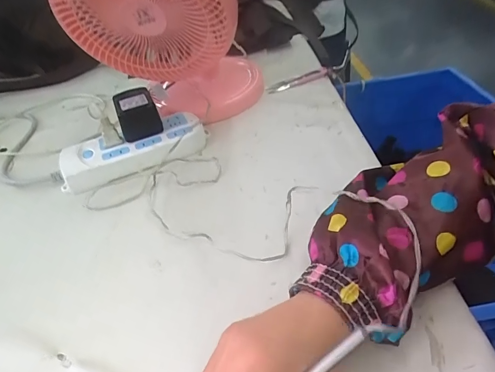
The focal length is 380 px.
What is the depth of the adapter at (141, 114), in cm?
50.5
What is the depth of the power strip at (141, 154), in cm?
49.6
